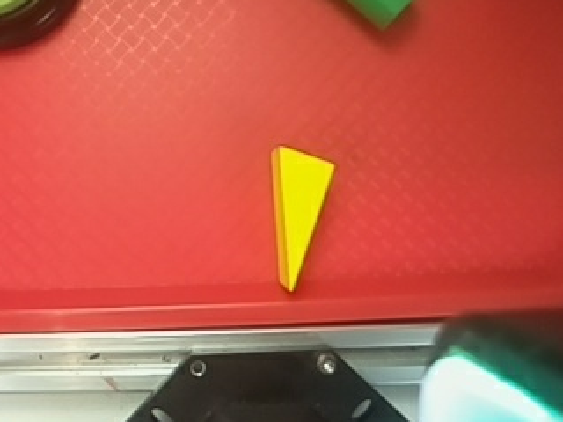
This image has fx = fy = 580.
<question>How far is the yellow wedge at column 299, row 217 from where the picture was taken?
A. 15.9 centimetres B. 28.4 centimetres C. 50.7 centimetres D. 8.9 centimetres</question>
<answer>B</answer>
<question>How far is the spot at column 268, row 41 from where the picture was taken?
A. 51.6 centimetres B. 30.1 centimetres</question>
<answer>B</answer>
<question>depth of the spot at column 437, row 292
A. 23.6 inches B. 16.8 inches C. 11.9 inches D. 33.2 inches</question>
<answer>C</answer>
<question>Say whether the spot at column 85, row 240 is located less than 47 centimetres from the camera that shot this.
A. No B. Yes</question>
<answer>B</answer>
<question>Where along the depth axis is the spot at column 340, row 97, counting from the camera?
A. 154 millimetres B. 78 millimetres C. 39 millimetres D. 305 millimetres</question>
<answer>D</answer>
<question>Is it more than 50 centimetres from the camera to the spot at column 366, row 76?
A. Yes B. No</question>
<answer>B</answer>
